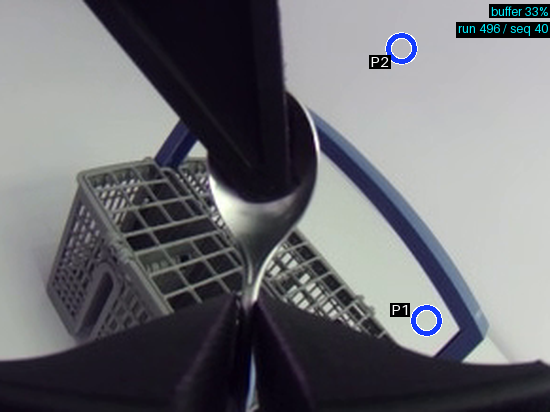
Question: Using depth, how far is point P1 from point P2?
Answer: 45.4cm

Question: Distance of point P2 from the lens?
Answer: 69.5cm

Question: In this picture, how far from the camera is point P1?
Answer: 58.3cm

